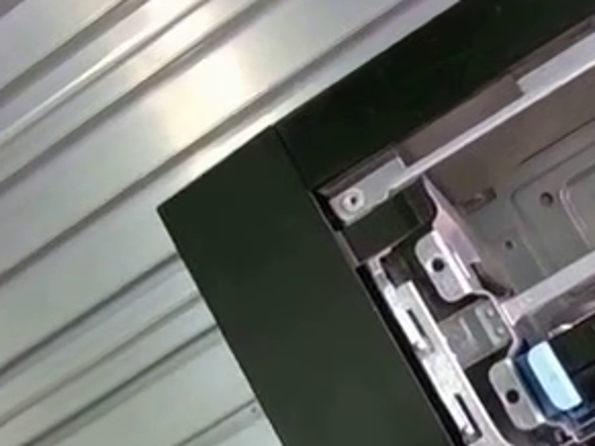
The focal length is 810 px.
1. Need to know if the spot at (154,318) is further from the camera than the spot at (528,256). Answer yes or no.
Yes
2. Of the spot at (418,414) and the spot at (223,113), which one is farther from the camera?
spot at (223,113)
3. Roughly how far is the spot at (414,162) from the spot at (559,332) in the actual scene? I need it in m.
0.054
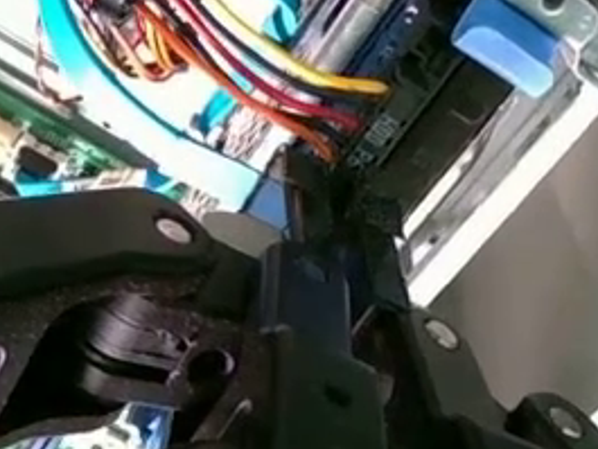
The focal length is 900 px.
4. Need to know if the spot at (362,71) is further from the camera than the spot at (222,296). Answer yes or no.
Yes
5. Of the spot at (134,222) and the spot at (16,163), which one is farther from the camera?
spot at (16,163)
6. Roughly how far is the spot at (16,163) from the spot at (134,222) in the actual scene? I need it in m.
0.213
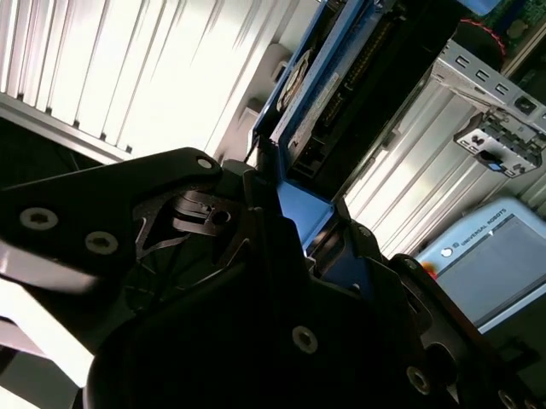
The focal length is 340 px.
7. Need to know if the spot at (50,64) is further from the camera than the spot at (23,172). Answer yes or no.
No
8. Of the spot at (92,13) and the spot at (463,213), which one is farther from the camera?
spot at (463,213)
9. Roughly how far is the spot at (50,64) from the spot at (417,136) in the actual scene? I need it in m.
0.507
